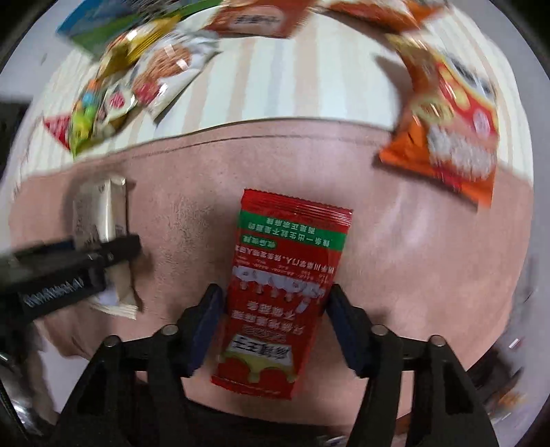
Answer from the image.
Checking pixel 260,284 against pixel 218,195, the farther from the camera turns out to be pixel 218,195.
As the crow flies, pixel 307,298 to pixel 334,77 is 0.154 m.
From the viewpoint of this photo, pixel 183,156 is 0.143 m away.
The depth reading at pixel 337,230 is 0.101 m.
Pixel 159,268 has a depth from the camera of 0.150 m.
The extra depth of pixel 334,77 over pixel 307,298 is 0.021 m.
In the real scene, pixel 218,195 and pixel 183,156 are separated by 0.044 m, point to point.
